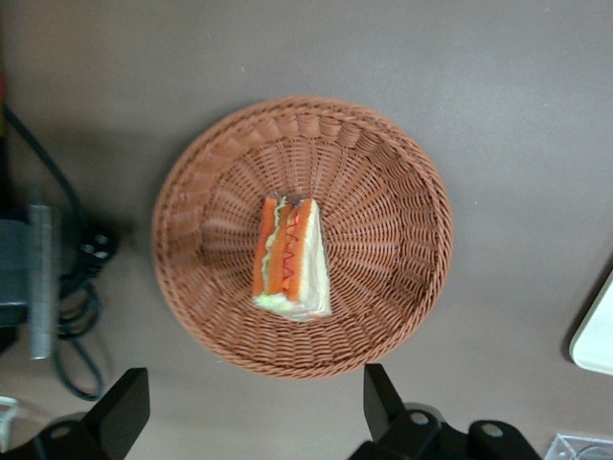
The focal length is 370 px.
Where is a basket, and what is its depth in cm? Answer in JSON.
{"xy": [393, 220], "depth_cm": 40.4}
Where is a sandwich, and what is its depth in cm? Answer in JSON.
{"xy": [292, 259], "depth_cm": 31.2}
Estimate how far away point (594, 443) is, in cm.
54.3
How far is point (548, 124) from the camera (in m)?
0.39
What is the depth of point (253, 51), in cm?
35.2
